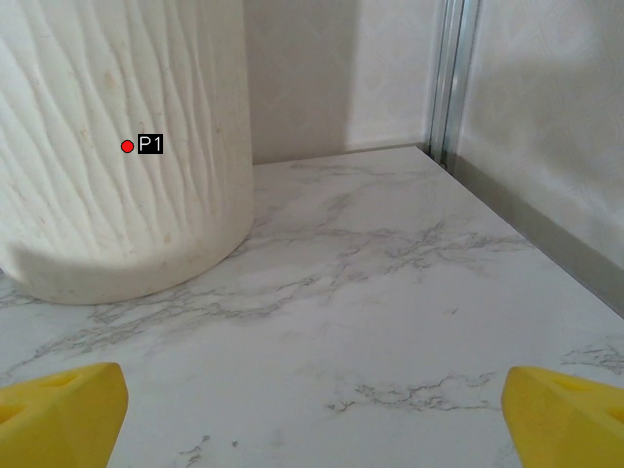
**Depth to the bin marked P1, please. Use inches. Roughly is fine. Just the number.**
9

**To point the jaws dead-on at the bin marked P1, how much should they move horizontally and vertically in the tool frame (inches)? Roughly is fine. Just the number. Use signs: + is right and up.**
(-4, 1)

